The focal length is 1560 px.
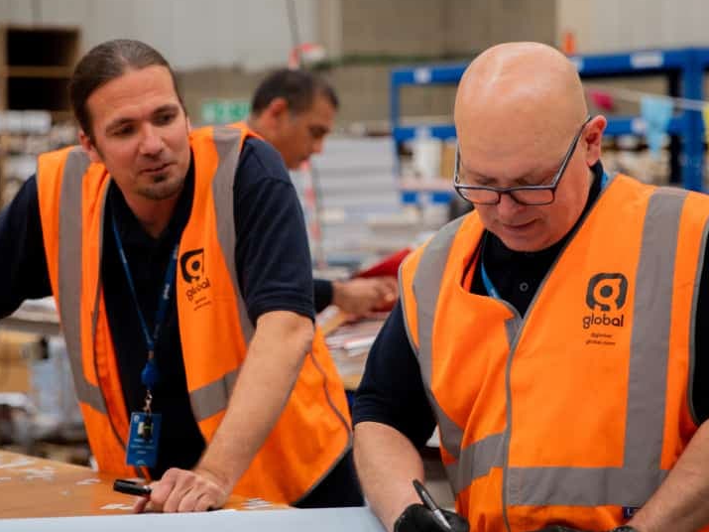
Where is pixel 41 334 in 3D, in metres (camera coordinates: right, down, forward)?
(-1.27, 0.28, 6.30)

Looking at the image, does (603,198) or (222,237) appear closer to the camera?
(603,198)

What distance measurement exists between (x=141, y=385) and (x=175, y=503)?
739mm

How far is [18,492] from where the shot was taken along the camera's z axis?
270cm

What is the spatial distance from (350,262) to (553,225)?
5307 millimetres

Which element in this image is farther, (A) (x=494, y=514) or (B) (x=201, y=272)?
(B) (x=201, y=272)

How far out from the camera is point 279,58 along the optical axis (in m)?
17.3

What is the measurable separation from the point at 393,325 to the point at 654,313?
17.5 inches

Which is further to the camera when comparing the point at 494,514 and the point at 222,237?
the point at 222,237

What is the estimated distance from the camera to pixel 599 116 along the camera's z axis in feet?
7.66

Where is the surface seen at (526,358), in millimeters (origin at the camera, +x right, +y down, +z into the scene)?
(262, 141, 2391)

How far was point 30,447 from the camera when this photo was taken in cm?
771

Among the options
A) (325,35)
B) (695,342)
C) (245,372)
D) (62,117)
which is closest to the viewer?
(695,342)

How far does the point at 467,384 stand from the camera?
2459 mm

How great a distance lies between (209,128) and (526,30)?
1425 centimetres

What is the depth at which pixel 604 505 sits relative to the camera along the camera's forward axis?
2365 millimetres

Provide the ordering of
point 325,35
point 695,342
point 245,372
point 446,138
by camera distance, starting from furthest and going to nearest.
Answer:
1. point 325,35
2. point 446,138
3. point 245,372
4. point 695,342

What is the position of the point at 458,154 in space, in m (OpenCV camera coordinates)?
(0.16, -0.17, 2.35)

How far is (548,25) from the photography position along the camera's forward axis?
55.0 feet

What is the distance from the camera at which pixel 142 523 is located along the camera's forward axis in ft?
6.98

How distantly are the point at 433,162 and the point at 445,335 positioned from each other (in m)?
8.79

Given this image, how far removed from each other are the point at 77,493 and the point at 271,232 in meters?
0.63

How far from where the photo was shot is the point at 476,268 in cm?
250
